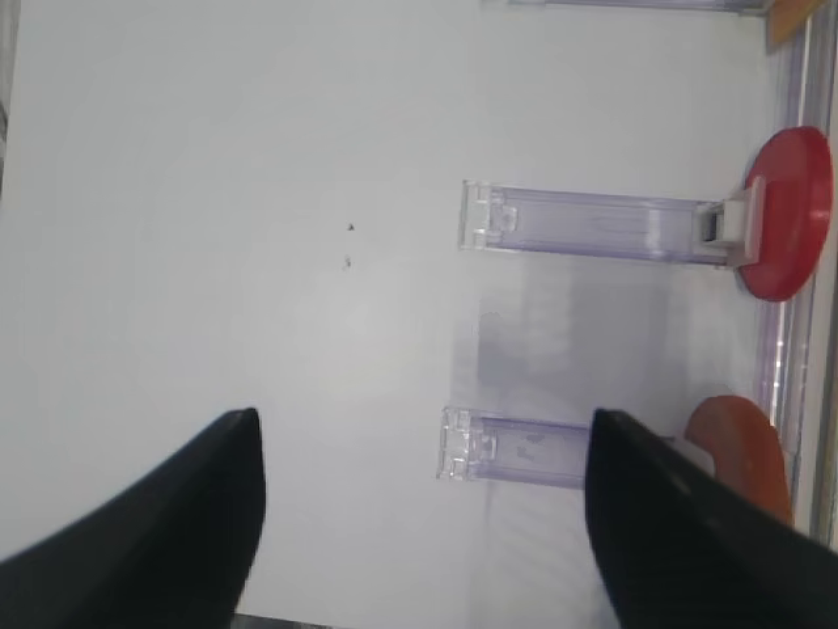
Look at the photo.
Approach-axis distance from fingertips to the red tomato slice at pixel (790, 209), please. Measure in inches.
I'd say 6.7 in.
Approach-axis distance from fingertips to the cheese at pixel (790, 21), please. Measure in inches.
I'd say 9.6 in.
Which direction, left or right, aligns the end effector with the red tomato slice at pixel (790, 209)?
Right, I think.
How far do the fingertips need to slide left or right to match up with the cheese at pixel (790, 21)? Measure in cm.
It's 18.6 cm to the right.
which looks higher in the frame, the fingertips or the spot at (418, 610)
In the frame, the fingertips appear higher than the spot at (418, 610).
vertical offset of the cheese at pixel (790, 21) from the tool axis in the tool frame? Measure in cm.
The gripper should go 7.5 cm up.
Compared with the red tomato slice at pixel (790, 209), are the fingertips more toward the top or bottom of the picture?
The fingertips are closer to the bottom edge than the red tomato slice at pixel (790, 209).
